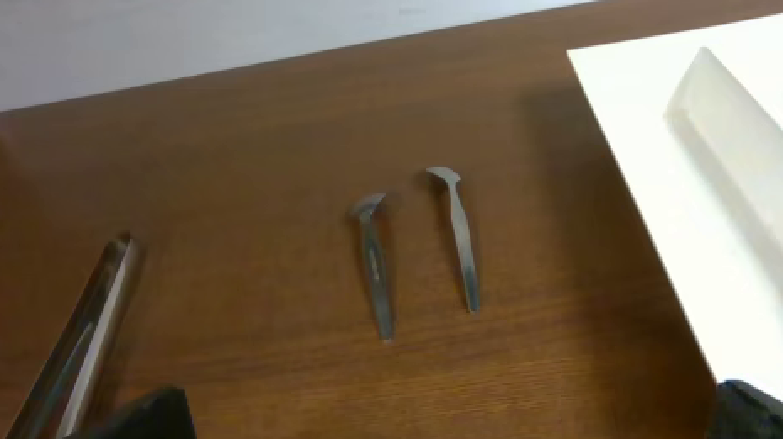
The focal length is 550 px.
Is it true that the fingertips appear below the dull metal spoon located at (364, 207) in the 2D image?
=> Yes.
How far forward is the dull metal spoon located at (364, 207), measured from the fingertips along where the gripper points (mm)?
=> Close to 270 mm.
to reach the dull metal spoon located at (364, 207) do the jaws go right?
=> no
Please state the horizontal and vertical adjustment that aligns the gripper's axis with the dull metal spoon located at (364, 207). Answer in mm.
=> Shift 62 mm left and 85 mm down.
